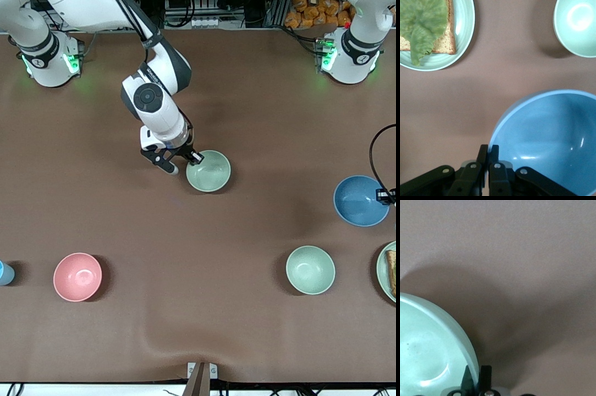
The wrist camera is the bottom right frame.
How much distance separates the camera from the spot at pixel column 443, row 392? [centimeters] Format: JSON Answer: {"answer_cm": 17.8}
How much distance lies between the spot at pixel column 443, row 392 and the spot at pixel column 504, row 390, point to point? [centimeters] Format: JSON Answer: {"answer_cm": 5.3}
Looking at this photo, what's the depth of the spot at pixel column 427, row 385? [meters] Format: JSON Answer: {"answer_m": 0.187}
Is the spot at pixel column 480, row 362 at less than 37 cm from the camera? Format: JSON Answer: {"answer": true}
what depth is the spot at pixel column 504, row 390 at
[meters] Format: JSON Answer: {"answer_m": 0.194}
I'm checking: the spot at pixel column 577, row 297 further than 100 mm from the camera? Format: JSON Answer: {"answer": true}
